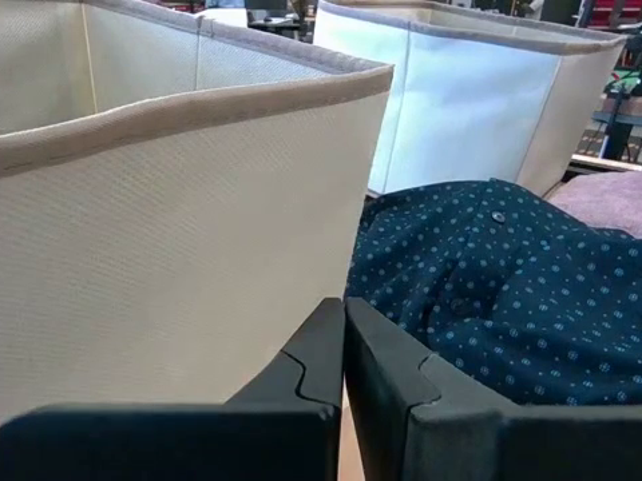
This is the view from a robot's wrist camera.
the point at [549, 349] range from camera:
25.4 centimetres.
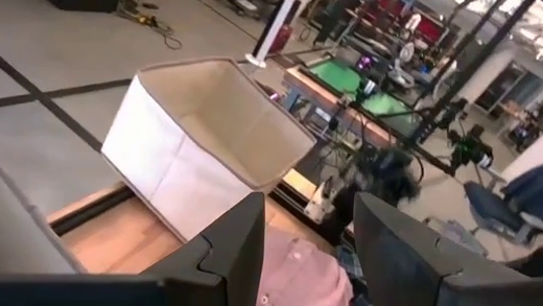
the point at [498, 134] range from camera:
410.9 centimetres.
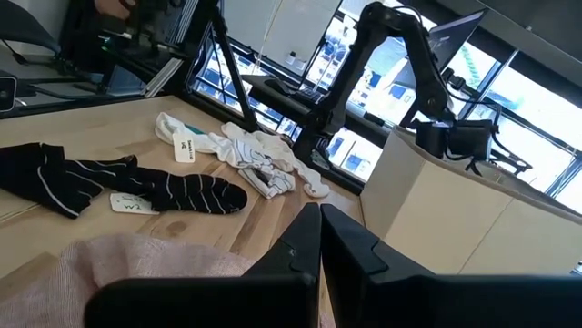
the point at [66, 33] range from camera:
238.6 centimetres.
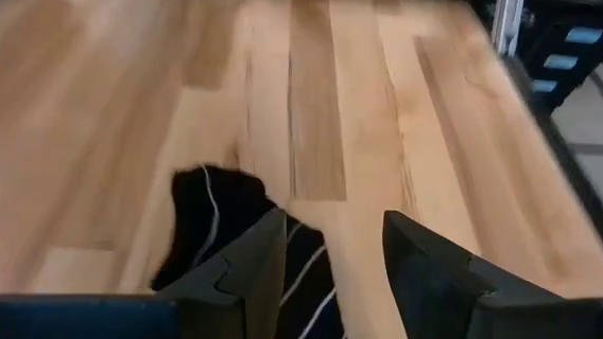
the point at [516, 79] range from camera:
34.7 centimetres.
